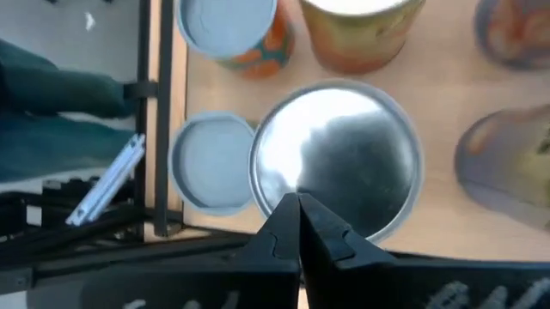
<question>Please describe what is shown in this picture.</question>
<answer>A black gripper is positioned over a light wooden surface holding several patterned round containers and two round, flat grey or silver objects, with a person's clothed legs visible at the left.</answer>
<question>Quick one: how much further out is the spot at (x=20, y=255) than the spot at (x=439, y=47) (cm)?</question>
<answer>by 6.0 cm</answer>
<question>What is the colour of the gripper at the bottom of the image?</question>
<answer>Black</answer>
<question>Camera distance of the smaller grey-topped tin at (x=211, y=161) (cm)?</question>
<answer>Estimated at 17.3 cm.</answer>
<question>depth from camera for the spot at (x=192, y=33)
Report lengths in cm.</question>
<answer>Estimated at 17.2 cm.</answer>
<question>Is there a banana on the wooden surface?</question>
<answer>No, there is not.</answer>
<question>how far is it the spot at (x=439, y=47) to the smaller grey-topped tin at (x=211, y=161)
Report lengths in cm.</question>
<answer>It comes to 16.9 cm.</answer>
